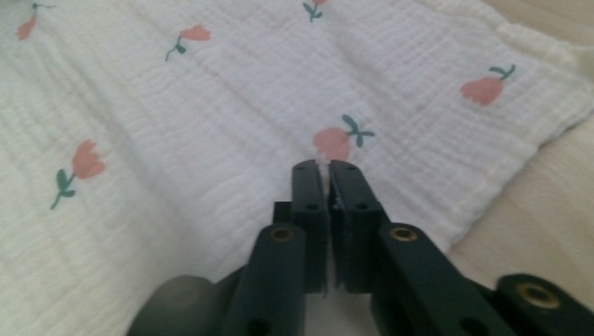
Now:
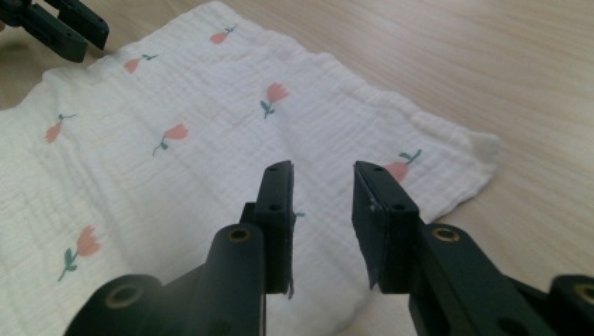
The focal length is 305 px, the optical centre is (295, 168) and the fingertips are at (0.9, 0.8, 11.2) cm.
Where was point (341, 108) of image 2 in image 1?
[407, 14]
